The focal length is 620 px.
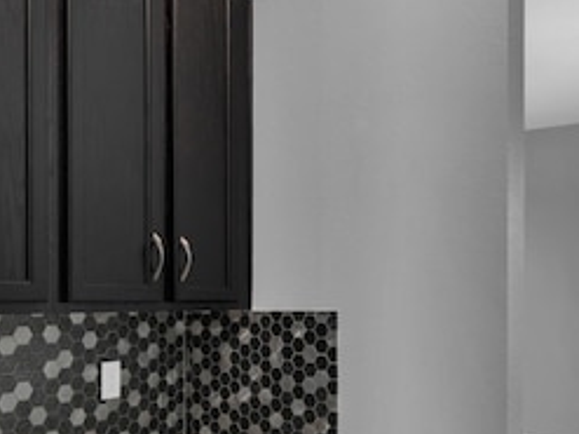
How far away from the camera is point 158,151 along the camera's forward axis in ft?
5.76

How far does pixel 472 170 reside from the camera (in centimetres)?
173

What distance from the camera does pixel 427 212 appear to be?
70.5 inches

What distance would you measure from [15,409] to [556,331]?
4.87 metres

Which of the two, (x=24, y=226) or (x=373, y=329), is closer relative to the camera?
(x=24, y=226)

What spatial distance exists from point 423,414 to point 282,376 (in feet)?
1.60

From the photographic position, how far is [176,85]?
185 cm

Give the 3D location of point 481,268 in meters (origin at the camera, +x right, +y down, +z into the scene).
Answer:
(0.54, 0.15, 1.69)

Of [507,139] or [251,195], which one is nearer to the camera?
[507,139]

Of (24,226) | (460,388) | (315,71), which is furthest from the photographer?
(315,71)

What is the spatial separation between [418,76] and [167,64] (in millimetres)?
715

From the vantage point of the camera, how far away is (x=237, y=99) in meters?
2.09

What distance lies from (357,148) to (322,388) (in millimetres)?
755

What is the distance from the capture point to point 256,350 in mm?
2048

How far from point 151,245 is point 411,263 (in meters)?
0.74

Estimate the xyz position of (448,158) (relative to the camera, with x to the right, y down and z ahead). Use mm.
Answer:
(461, -158, 1775)

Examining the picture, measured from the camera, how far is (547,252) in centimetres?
546

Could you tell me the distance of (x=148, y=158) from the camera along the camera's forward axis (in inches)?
67.7

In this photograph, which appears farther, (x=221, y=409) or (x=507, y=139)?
(x=221, y=409)

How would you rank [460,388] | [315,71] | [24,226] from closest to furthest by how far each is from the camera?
[24,226] < [460,388] < [315,71]

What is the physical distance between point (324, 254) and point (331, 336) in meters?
0.26

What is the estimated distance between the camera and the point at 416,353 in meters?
1.76

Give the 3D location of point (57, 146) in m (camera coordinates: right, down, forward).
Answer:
(-0.53, -0.15, 1.50)
